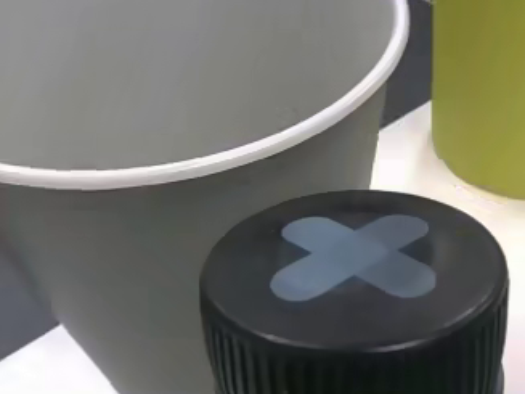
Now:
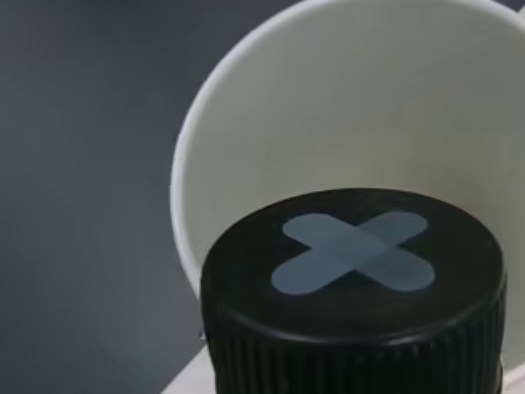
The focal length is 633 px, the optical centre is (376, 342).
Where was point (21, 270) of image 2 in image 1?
out of view
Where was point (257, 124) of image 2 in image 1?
[46, 30]
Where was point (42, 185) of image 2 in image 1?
out of view
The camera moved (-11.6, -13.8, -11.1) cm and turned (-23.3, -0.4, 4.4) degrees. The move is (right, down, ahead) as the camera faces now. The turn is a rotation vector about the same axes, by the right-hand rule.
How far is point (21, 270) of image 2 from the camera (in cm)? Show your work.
Same point in image 1: out of view, so can't triangulate
Depth by eye ≈ 129.7 cm
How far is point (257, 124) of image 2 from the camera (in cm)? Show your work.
Same point in image 1: (46, 30)
Lens distortion: small
With the camera's turn undone = (46, 30) rotated by (23.3, 0.4, -4.4) degrees = (-111, -354)
Shift in y = -354 − 124 = -478 px
Pixels from centre = -354 − 342 = -696 px
Depth = (focal length × move down − pixels from centre × move ahead) ÷ shift = (633 × (-13.8) − (-696) × (-11.1)) ÷ (-478) = (-8735.4 − 7725.6) ÷ (-478) = -16461 ÷ (-478) = 34.4 cm
